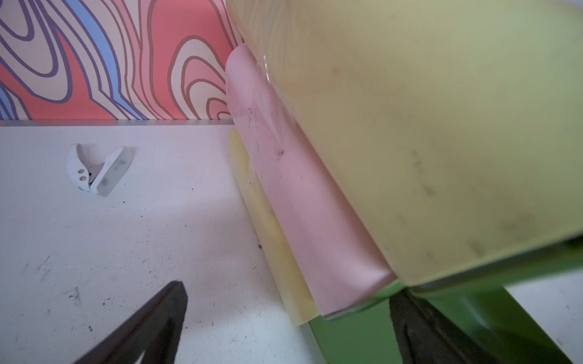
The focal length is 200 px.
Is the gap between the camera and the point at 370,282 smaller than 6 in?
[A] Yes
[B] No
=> [A] Yes
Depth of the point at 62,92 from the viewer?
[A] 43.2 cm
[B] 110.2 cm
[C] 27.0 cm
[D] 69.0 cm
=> [C] 27.0 cm
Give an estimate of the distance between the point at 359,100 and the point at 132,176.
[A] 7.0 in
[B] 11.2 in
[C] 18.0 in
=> [B] 11.2 in
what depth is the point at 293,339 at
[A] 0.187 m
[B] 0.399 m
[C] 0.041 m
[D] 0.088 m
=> [A] 0.187 m
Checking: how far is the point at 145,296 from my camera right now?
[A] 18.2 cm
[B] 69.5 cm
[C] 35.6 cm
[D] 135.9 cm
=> [A] 18.2 cm
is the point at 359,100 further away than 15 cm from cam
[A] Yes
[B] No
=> [B] No
